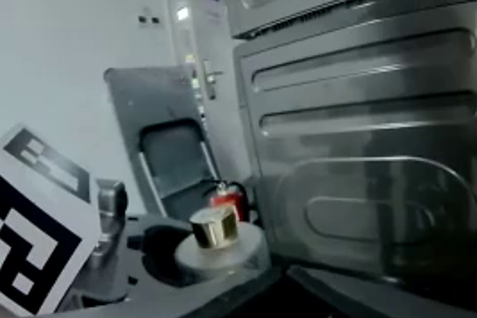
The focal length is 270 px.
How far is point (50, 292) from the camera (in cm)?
8.8
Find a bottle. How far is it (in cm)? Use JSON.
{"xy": [220, 227], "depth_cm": 16.7}
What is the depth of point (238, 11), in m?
0.53
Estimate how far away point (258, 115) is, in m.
0.57
